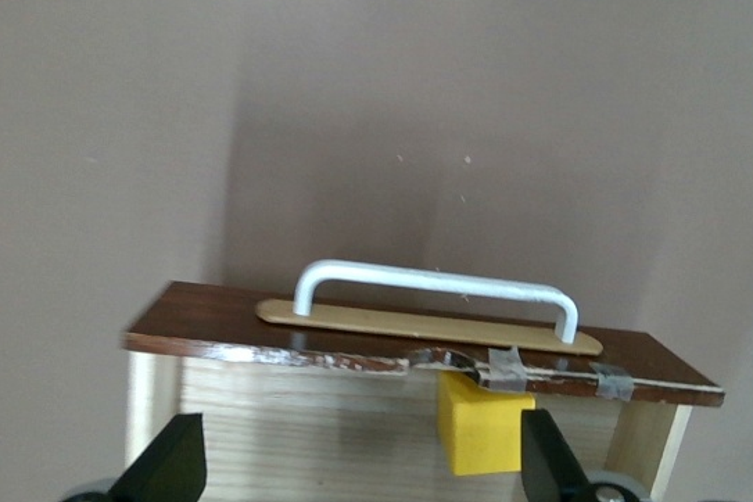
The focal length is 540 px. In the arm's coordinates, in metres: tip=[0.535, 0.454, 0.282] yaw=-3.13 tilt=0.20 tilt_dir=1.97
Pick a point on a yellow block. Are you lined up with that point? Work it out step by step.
Yellow block: at (477, 420)
Where the gripper would land: (355, 196)
Gap right in the picture ≈ 0.064 m
Gap up in the picture ≈ -0.091 m
Picture right, in the arm's axes = (cos(yaw), sin(yaw)) = (cos(-3.13), sin(-3.13)) = (-1.000, -0.012)
Picture up, in the arm's axes = (-sin(yaw), cos(yaw)) = (0.012, -1.000)
Move = gap right · picture right + gap up · picture up = 0.064 · (-1.000, -0.012) + (-0.091) · (0.012, -1.000) = (-0.065, 0.090) m
New position = tip + move = (0.535, 0.454) + (-0.065, 0.090) = (0.470, 0.544) m
Distance to move = √((-0.065)² + 0.090²) = 0.111 m
Lined up (within 0.02 m)? 0.111 ≥ 0.02, so no
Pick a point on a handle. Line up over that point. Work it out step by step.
Handle: at (323, 271)
Where the gripper would land: (355, 196)
Gap right in the picture ≈ -0.019 m
Gap up in the picture ≈ -0.005 m
Picture right, in the arm's axes = (cos(yaw), sin(yaw)) = (cos(-3.13), sin(-3.13)) = (-1.000, -0.012)
Picture up, in the arm's axes = (-sin(yaw), cos(yaw)) = (0.012, -1.000)
Move = gap right · picture right + gap up · picture up = -0.019 · (-1.000, -0.012) + (-0.005) · (0.012, -1.000) = (0.019, 0.005) m
New position = tip + move = (0.535, 0.454) + (0.019, 0.005) = (0.554, 0.459) m
Distance to move = √(0.019² + 0.005²) = 0.01965 m
Lined up already (within 0.02 m)? 0.01965 < 0.02, so yes
